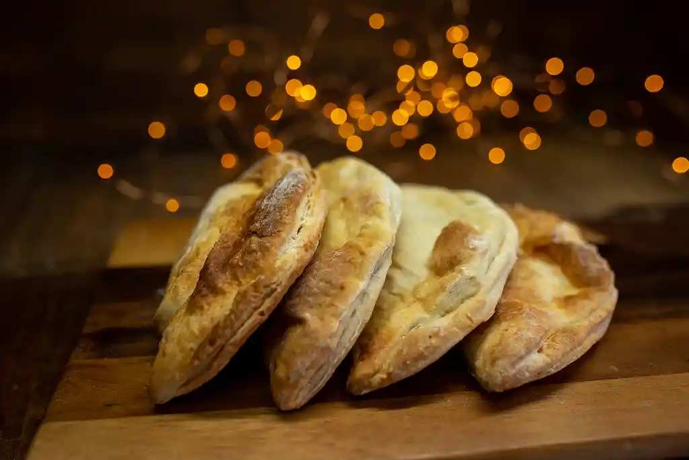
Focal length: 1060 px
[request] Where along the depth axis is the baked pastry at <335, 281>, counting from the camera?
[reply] Approx. 473 mm
